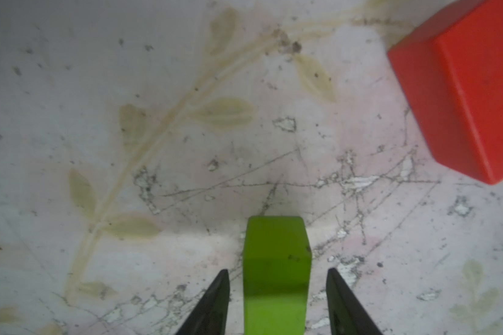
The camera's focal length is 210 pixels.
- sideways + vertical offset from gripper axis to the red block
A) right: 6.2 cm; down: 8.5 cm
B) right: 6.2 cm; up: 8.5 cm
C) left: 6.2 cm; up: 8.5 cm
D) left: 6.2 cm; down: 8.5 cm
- B) right: 6.2 cm; up: 8.5 cm
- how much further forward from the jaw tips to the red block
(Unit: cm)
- 1.0 cm
